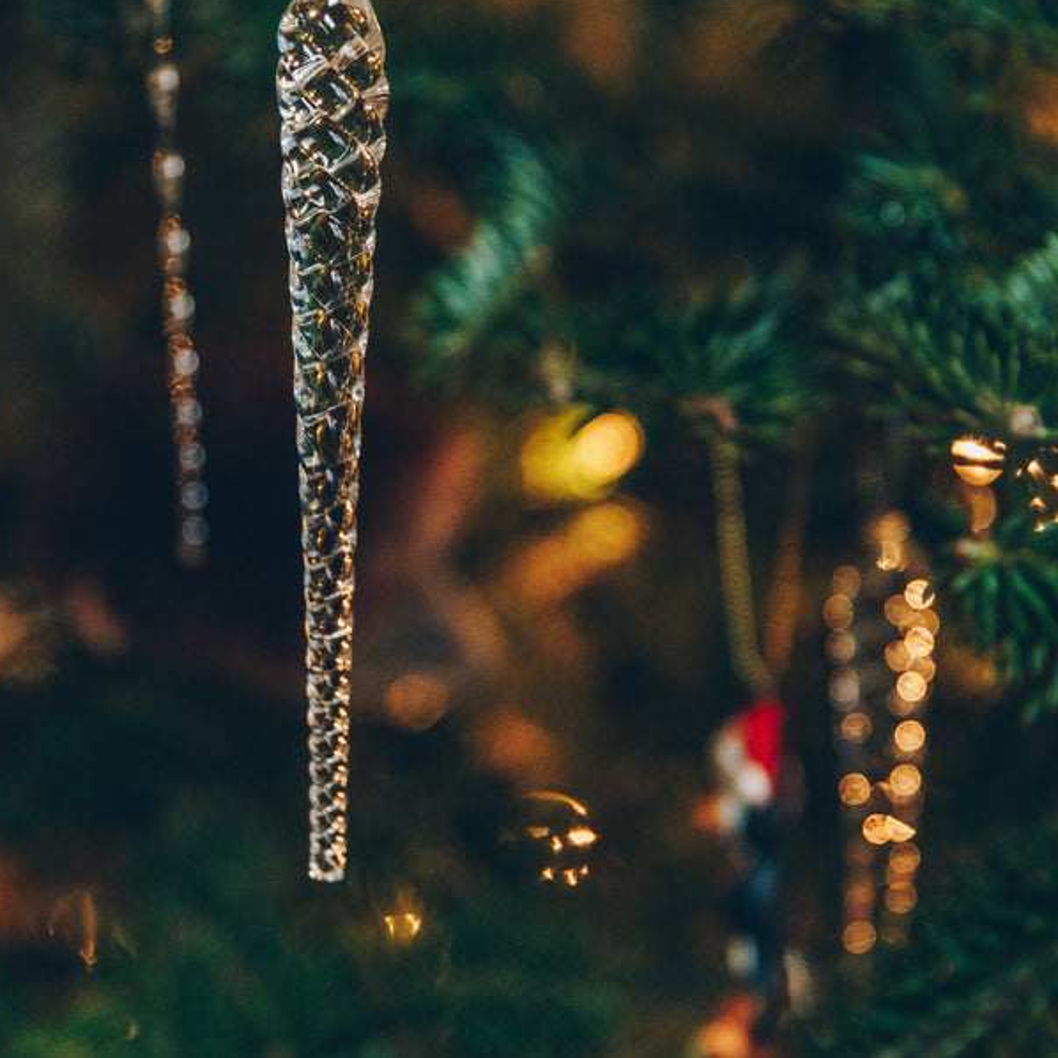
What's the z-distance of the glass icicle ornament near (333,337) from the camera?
21.1 centimeters

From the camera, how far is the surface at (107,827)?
33.8 centimeters

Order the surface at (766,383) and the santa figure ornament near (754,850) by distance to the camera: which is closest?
the surface at (766,383)

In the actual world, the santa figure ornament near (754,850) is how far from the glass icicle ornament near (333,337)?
14.9 centimeters

